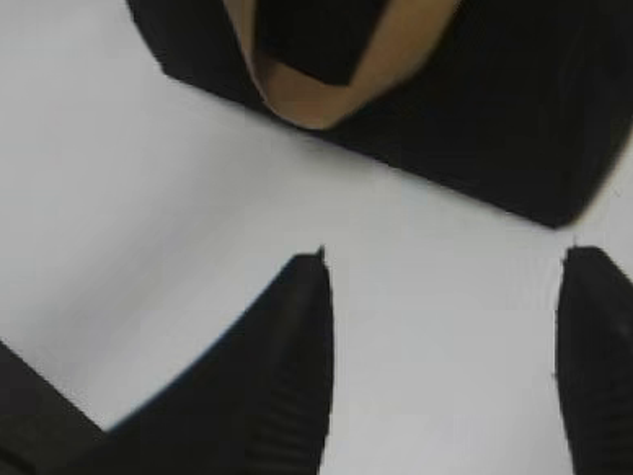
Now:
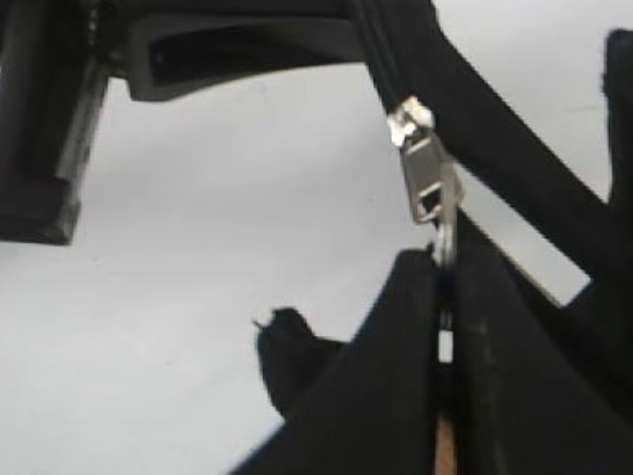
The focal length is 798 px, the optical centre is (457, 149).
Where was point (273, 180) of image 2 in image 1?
out of view
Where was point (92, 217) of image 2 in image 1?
out of view
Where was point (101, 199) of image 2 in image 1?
out of view
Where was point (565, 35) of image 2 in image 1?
out of view
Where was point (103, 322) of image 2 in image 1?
out of view
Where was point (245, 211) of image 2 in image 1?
out of view
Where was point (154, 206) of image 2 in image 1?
out of view
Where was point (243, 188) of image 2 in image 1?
out of view
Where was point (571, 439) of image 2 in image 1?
on the gripper
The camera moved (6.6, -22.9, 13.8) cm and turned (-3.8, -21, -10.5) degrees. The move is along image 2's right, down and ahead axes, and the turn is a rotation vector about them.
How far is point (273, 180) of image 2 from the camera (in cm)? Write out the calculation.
In image 1: out of view, so can't triangulate
Depth by eye ~ 40.2 cm
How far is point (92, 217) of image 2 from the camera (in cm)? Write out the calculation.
In image 1: out of view, so can't triangulate
Depth by eye ~ 42.3 cm
